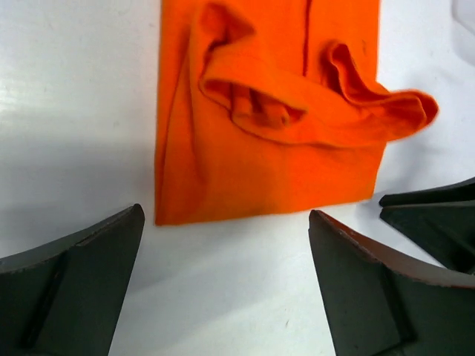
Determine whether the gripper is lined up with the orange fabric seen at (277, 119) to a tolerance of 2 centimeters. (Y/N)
N

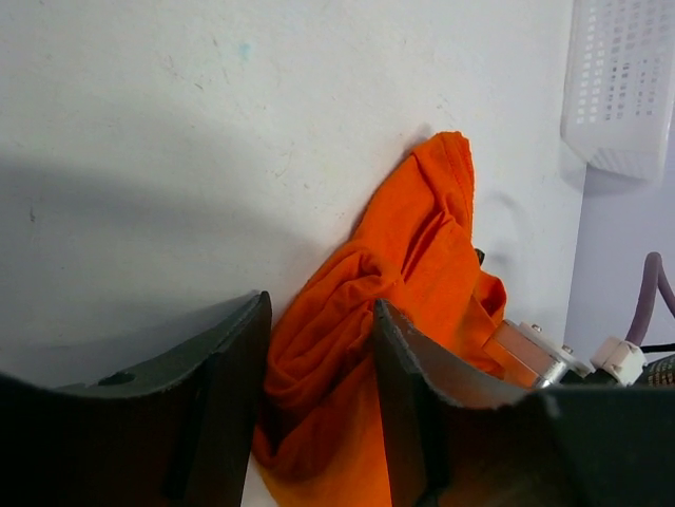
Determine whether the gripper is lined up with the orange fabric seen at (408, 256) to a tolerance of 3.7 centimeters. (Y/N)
N

